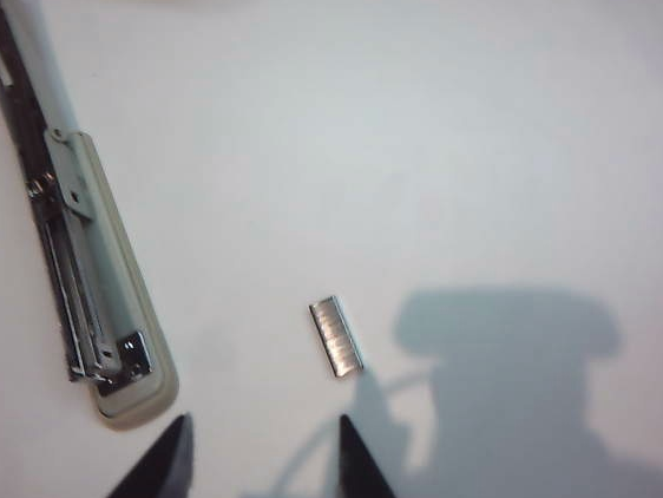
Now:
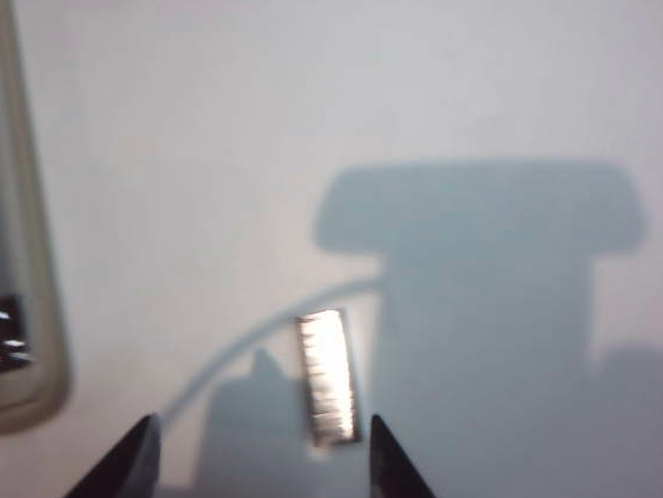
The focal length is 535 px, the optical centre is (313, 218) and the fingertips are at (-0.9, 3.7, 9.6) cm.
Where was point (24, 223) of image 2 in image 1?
[134, 289]
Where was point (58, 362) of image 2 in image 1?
[168, 366]
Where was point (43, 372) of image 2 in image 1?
[161, 373]
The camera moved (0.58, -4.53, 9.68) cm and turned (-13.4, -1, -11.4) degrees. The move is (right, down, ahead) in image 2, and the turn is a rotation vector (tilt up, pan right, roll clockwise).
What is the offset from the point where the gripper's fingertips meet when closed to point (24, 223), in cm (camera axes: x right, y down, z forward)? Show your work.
In image 1: (134, 289)
Lens distortion: small
Without the rotation = (134, 289) rotated by (13.4, 1, 11.4) degrees = (146, 128)
Parallax in x = 146 - 24 = 122 px
Pixels from centre = 146 - 313 = -167 px
Depth = (focal length * move right - pixels from centre * move ahead) / parallax = (535 * 0.58 - (-167) * 9.68) / 122 = (310.3 - (-1616.56)) / 122 = 1926.86 / 122 = 15.8 cm
Right of the camera = (x - centre x) * depth / focal length = (24 - 313) * 15.8 / 535 = -8.5 cm
Down from the camera = (y - centre y) * depth / focal length = (223 - 218) * 15.8 / 535 = 0.1 cm
From the fingertips = (right, down, depth) - fingertips = (-8.5, 0.1, 15.8) - (-0.9, 3.7, 9.6) = (-7.6, -3.6, 6.2) cm
Would the fingertips close on that exact spot? no
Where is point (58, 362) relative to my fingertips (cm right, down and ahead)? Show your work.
In image 1: (168, 366)
Lens distortion: small
Without the rotation = (168, 366) rotated by (13.4, 1, 11.4) degrees = (169, 208)
Parallax in y = 208 - 362 = -154 px
Pixels from centre = 208 - 218 = -10 px
Depth = (focal length * move down - pixels from centre * move ahead) / parallax = (535 * (-4.53) - (-10) * 9.68) / (-154) = (-2423.55 - (-96.8)) / (-154) = -2326.75 / (-154) = 15.1 cm
Right of the camera = (x - centre x) * depth / focal length = (58 - 313) * 15.1 / 535 = -7.2 cm
Down from the camera = (y - centre y) * depth / focal length = (362 - 218) * 15.1 / 535 = 4.1 cm
From the fingertips = (right, down, depth) - fingertips = (-7.2, 4.1, 15.1) - (-0.9, 3.7, 9.6) = (-6.3, 0.4, 5.5) cm
Would the fingertips close on that exact spot? no
